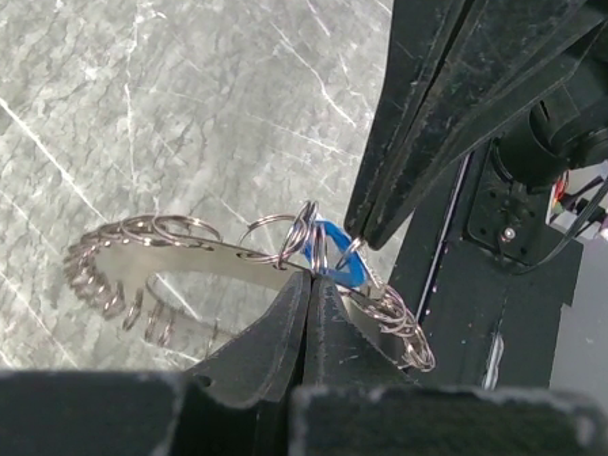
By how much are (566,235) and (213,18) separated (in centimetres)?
38.0

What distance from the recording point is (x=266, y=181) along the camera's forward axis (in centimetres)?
43.9

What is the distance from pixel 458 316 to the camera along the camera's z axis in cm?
42.3

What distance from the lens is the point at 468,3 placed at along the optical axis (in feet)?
0.322

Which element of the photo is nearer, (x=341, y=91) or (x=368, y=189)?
(x=368, y=189)

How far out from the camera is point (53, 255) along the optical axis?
0.383 meters

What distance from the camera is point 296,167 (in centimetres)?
45.0

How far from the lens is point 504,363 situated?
415 millimetres

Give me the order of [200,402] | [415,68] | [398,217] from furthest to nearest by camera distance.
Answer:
1. [398,217]
2. [415,68]
3. [200,402]

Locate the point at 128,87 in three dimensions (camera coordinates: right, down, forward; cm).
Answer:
(-14.5, -11.7, 44.7)

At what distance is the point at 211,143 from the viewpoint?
0.442 meters

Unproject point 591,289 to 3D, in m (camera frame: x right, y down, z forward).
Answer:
(0.256, 0.055, 0.458)

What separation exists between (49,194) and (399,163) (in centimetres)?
34.8

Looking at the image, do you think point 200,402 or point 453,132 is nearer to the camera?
point 200,402

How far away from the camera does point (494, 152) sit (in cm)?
47.9

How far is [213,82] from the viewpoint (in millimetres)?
466

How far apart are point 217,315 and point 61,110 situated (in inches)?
8.10

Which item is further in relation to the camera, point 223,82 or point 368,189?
point 223,82

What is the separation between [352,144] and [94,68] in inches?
8.88

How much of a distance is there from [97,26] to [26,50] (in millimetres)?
61

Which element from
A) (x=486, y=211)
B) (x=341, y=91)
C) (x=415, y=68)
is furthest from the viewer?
(x=341, y=91)

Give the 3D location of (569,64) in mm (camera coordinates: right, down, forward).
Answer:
(71, -44, 137)

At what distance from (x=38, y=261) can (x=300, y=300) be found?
1.041 feet
